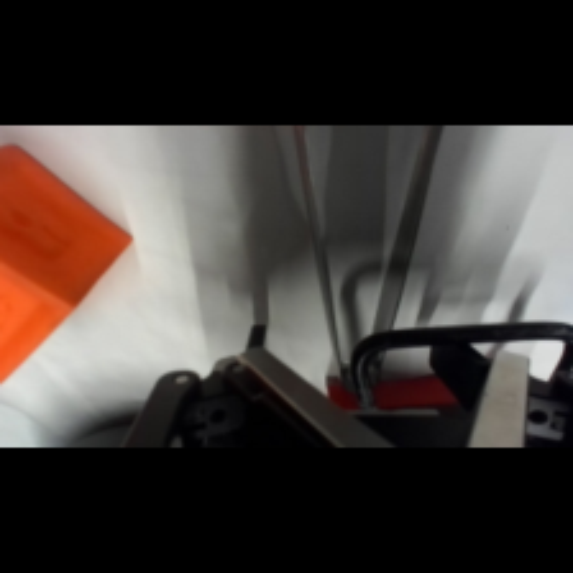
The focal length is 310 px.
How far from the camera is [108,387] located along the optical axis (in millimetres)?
197

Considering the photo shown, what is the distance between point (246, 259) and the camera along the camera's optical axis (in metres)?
0.15

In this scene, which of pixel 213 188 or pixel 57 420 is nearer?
pixel 213 188

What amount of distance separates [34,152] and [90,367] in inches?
4.78

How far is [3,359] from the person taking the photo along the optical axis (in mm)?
114

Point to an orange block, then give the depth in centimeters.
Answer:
(44,262), 10.3 centimeters

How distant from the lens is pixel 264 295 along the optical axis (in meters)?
0.16

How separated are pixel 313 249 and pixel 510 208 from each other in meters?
0.09

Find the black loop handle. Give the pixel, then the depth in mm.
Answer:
(448, 338), 126 mm

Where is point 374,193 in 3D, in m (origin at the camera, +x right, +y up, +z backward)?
(0.039, 0.043, -0.137)

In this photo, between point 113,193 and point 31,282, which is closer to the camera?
point 31,282

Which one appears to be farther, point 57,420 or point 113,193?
point 57,420

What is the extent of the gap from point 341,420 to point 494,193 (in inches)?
4.98

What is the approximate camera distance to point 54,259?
0.11 m

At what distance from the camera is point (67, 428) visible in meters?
0.22

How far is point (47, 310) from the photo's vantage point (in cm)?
10.3

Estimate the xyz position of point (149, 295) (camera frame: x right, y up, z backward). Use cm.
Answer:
(-7.2, -0.3, -16.1)

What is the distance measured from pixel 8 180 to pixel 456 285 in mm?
200

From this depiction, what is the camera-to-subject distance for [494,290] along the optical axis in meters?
0.17
